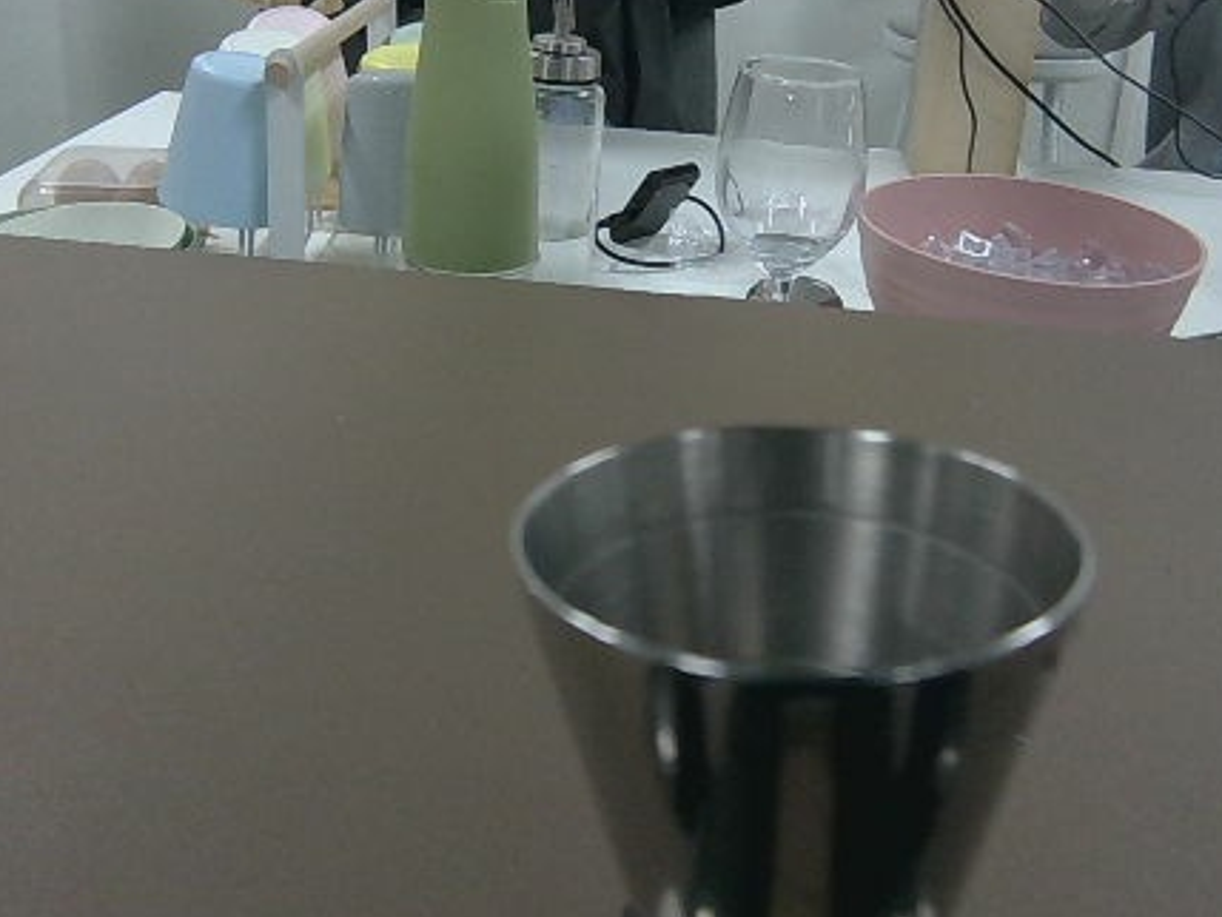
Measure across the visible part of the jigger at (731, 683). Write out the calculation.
Physical size: about 6.2 cm
Opposite edges: (556, 683), (1043, 683)
Size in the image = 1043 - 556 = 487 px
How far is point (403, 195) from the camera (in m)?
0.71
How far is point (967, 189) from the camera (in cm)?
84.5
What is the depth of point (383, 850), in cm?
29.3
